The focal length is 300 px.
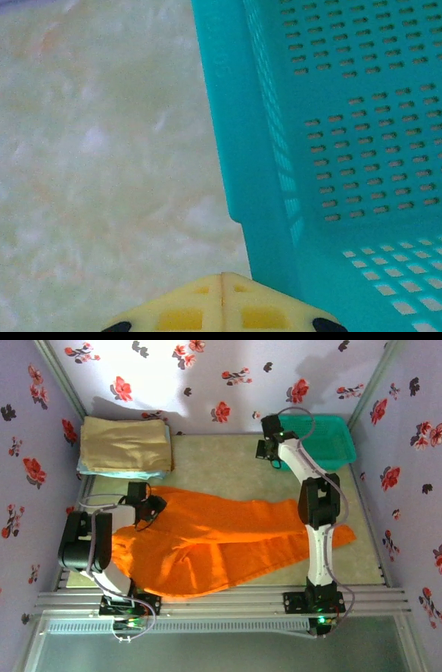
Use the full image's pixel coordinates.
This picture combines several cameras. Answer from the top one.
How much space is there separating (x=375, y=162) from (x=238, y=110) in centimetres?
12.6

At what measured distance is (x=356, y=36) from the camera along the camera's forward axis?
18.5 centimetres

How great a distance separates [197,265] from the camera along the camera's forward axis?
0.193 metres

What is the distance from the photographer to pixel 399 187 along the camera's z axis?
0.175 m

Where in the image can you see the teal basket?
(229, 127)

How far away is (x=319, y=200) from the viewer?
0.583ft

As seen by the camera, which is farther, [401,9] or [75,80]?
[75,80]

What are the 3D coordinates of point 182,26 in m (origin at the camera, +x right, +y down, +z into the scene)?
(-0.029, -0.103, 0.218)

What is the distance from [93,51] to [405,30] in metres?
0.213

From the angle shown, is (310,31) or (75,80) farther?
(75,80)

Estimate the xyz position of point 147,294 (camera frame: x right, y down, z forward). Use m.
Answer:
(-0.049, 0.086, 0.194)

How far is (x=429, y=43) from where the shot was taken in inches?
7.14

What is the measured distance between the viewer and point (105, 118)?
0.213 m

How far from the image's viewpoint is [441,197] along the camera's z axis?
172mm

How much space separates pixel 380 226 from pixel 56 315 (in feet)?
0.719

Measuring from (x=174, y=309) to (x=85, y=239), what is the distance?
15.7 centimetres

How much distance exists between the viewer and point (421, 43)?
0.182 meters

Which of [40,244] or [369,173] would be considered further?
[40,244]
